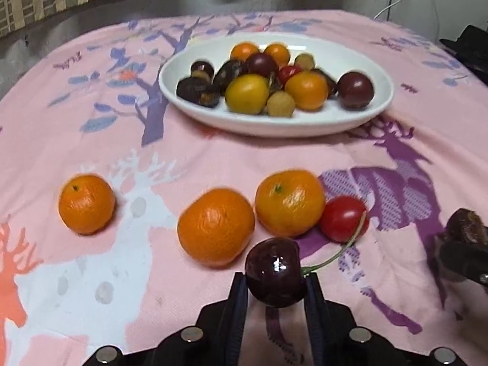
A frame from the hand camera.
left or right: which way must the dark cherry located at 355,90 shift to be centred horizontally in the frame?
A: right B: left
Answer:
B
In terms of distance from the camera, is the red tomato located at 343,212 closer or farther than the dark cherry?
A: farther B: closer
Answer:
B
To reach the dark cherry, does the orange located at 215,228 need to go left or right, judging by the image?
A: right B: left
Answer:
A
